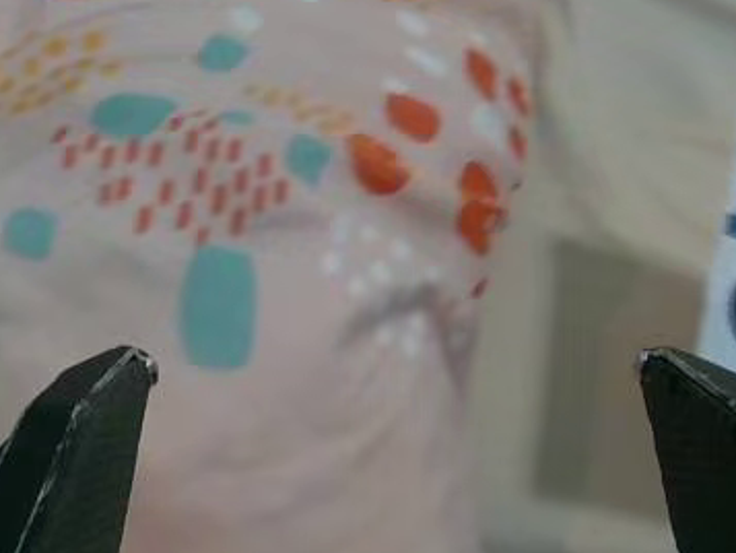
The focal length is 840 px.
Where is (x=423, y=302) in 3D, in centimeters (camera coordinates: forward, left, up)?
(28.5, -1.8, -0.9)

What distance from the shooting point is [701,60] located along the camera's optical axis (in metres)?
0.55

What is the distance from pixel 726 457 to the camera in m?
0.09

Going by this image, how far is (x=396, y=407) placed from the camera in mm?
268

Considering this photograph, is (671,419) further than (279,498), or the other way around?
(279,498)

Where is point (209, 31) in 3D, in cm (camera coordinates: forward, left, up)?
(32.3, 6.2, 9.5)

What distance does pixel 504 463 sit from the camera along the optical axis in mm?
345

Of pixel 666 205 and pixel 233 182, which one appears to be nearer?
pixel 233 182

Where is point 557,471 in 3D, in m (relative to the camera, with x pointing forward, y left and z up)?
(0.342, -0.075, -0.077)

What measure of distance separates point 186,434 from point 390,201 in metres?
0.11

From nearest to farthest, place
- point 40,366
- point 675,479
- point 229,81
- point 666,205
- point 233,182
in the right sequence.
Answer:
point 675,479 → point 40,366 → point 233,182 → point 229,81 → point 666,205

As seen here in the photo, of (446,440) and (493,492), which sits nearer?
(446,440)

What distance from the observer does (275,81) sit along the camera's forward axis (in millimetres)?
312

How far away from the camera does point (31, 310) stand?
24.4 centimetres

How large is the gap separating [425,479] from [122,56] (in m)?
0.18

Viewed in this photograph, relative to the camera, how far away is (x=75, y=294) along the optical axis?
247 mm

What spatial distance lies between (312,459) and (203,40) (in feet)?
0.54

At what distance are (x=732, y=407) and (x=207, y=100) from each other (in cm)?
23.3

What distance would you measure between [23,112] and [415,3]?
21.2 centimetres

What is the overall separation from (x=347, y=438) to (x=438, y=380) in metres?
0.04

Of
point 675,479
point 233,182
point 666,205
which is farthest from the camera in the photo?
point 666,205

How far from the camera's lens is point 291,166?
0.916 ft

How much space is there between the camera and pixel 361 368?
10.34 inches
